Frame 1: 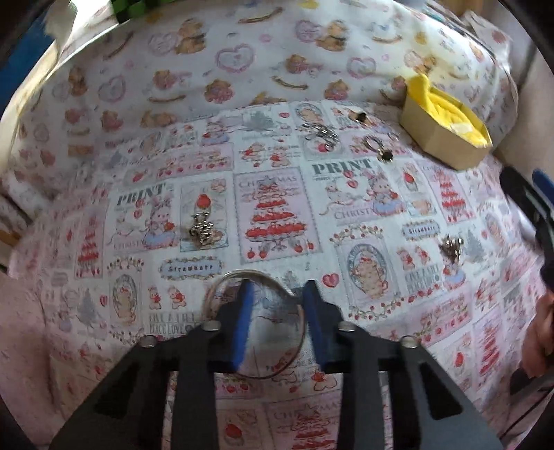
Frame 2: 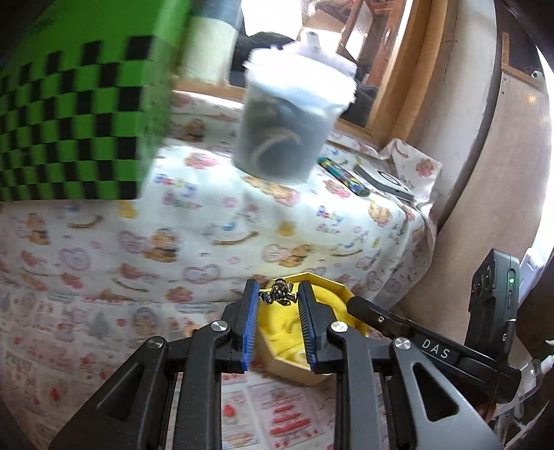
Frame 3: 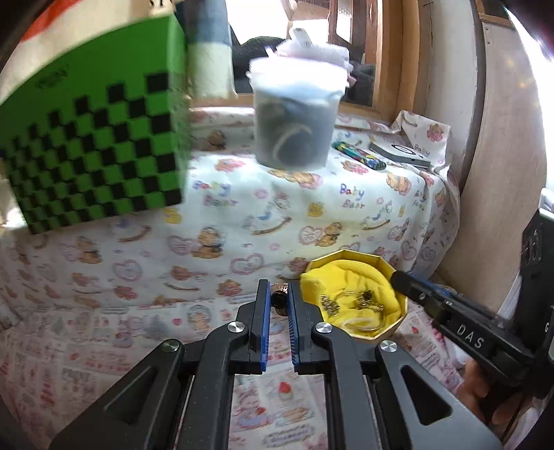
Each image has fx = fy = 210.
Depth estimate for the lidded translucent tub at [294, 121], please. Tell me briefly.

Its depth is about 164 mm.

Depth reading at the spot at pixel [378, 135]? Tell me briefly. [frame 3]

Around 295 mm.

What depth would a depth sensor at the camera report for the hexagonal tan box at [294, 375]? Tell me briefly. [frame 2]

About 162 mm.

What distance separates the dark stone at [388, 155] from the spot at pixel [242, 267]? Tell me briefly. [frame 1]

Around 160 mm, point to point.

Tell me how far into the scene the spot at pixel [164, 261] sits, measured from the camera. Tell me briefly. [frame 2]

Its depth is about 166 mm.

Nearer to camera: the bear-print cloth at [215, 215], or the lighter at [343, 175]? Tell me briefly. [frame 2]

The bear-print cloth is closest.

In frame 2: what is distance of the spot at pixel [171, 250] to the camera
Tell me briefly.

161 mm from the camera.

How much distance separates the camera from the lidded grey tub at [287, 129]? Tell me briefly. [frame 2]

Its depth is about 146 mm.

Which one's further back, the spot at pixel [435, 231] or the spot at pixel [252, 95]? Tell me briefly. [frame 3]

Farther: the spot at pixel [435, 231]

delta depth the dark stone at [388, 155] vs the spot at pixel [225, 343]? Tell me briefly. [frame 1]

Just about 98 mm.

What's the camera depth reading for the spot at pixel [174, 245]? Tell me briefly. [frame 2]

About 159 mm.

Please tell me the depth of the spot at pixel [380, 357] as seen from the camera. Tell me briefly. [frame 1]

The depth is 61 mm.

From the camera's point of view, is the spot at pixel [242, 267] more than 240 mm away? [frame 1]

no

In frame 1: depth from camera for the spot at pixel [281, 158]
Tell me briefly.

The camera is 170 mm from the spot at pixel [281, 158].

